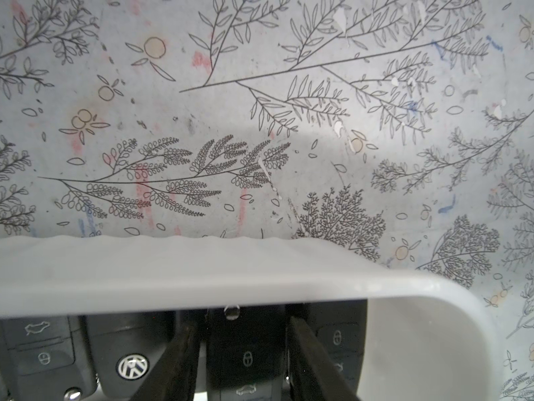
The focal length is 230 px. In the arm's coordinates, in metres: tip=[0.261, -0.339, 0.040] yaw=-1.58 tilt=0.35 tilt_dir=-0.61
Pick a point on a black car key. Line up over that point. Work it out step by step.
Black car key: at (246, 358)
Where the gripper would land: (240, 329)
Offset right in the picture ~ 0.000 m
Offset up in the picture ~ -0.006 m
Picture right, in the arm's axes = (cos(yaw), sin(yaw)) = (cos(-1.58), sin(-1.58)) = (-0.009, -1.000)
Picture up, in the arm's axes = (-sin(yaw), cos(yaw)) = (1.000, -0.009)
Move = offset right * picture right + offset up * picture up = 0.000 * (-0.009, -1.000) + (-0.006) * (1.000, -0.009) = (-0.006, 0.000) m
Target = tip + move = (0.261, -0.339) + (-0.006, 0.000) = (0.255, -0.339) m
Length of the move = sqrt((-0.006)**2 + 0.000**2) = 0.006 m
Already lined up (within 0.02 m)? 0.006 < 0.02, so yes
